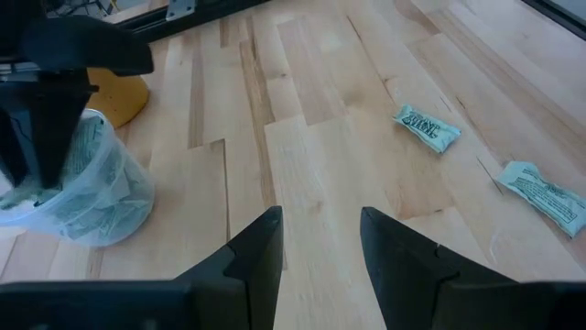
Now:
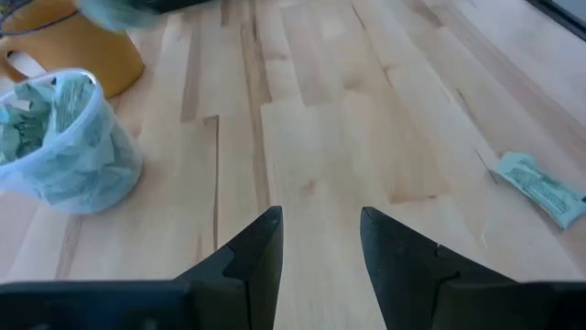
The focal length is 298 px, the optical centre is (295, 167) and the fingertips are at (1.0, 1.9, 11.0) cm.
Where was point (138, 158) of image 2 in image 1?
[151, 187]
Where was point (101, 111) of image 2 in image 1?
[113, 148]
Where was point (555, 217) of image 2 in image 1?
[562, 225]
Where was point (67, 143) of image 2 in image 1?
[85, 183]
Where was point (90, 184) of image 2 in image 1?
[107, 218]
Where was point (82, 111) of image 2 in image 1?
[96, 151]
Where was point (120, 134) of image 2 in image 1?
[132, 167]
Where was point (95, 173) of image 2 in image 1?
[112, 208]
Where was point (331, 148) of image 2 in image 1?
[336, 166]
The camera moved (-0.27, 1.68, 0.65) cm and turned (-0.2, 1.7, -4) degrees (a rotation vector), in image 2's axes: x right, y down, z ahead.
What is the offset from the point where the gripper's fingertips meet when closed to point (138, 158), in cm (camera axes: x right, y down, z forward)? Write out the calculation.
Match in image 1: (151, 187)
Lens distortion: small
Corrected for the turn = (151, 187) rotated by (0.2, -1.7, 4) degrees = (139, 176)
Shift in y = 176 − 158 = 18 px
Pixels from centre = 176 − 167 = 9 px
Depth = (focal length × move down − pixels from centre × move ahead) ÷ shift = (298 × 1.68 − 9 × 0.65) ÷ 18 = (500.64 − 5.85) ÷ 18 = 494.79 ÷ 18 = 27.5 cm
Right of the camera = (x − centre x) × depth ÷ focal length = (138 − 295) × 27.5 ÷ 298 = -14.5 cm
Down from the camera = (y − centre y) × depth ÷ focal length = (158 − 167) × 27.5 ÷ 298 = -0.8 cm
Offset = (right, down, depth) − fingertips = (-14.5, -0.8, 27.5) − (1.0, 1.9, 11.0) = (-15.5, -2.7, 16.5) cm
Between the fingers? no
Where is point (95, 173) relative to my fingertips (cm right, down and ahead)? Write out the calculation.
Match in image 1: (112, 208)
Lens distortion: small
Corrected for the turn = (112, 208) rotated by (0.2, -1.7, 4) degrees = (97, 194)
Shift in y = 194 − 173 = 21 px
Pixels from centre = 194 − 167 = 27 px
Depth = (focal length × move down − pixels from centre × move ahead) ÷ shift = (298 × 1.68 − 27 × 0.65) ÷ 21 = (500.64 − 17.55) ÷ 21 = 483.09 ÷ 21 = 23.0 cm
Right of the camera ≈ -15.6 cm
Down from the camera ≈ 0.4 cm
Offset = (right, down, depth) − fingertips = (-15.6, 0.4, 23.0) − (1.0, 1.9, 11.0) = (-16.6, -1.5, 12.0) cm
Between the fingers? no
